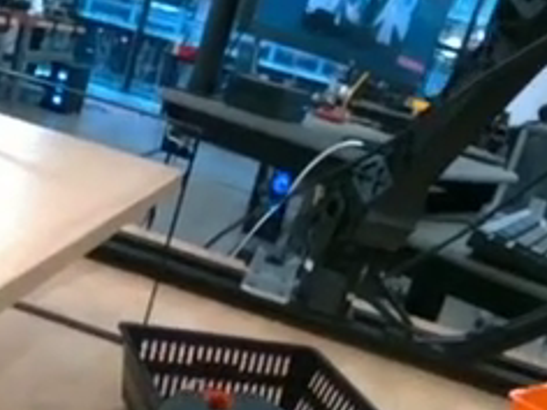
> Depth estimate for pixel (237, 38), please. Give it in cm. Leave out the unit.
120.7
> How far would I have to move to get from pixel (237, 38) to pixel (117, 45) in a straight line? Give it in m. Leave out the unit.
3.102
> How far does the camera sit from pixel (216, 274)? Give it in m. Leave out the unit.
0.801
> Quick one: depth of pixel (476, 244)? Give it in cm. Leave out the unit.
103.3
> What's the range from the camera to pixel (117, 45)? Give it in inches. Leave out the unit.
162.9
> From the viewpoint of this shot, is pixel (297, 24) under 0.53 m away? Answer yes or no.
no
